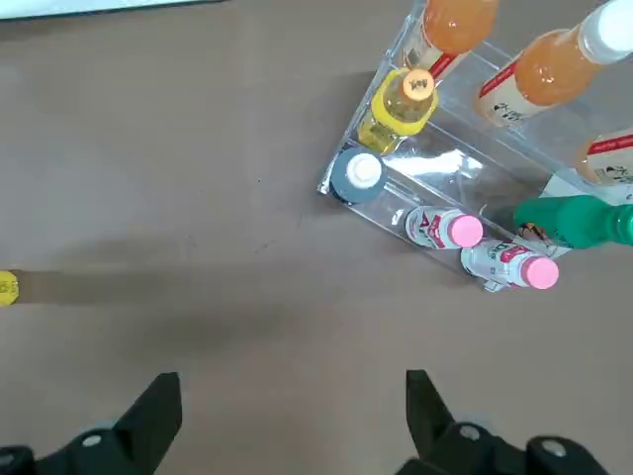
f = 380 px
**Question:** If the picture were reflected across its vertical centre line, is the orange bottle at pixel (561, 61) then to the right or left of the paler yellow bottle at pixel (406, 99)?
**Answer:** left

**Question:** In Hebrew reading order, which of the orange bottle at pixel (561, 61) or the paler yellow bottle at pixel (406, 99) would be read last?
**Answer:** the paler yellow bottle

